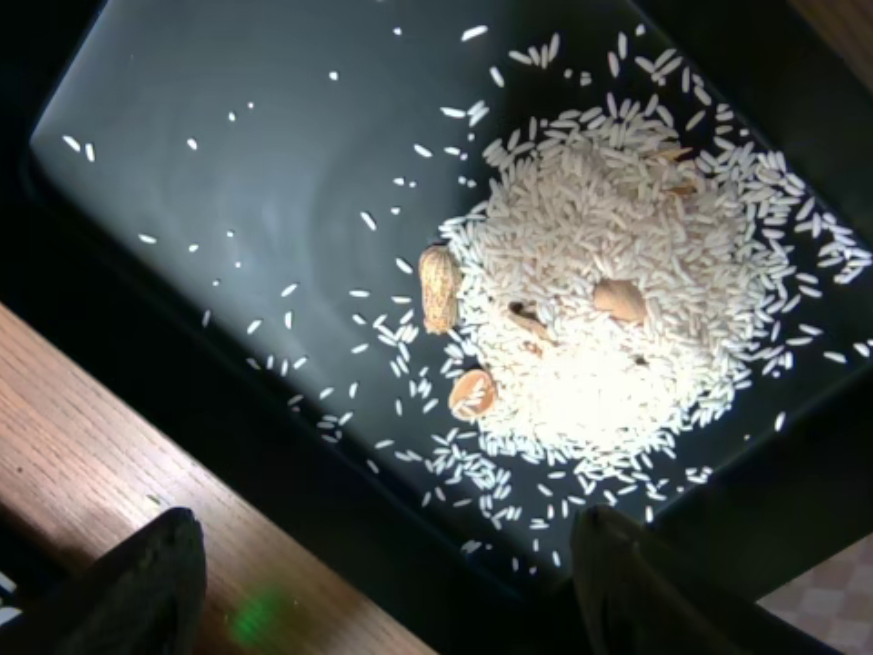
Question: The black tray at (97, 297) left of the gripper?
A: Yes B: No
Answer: A: Yes

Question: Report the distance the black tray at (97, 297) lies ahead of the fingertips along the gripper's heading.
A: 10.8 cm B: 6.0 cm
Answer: A: 10.8 cm

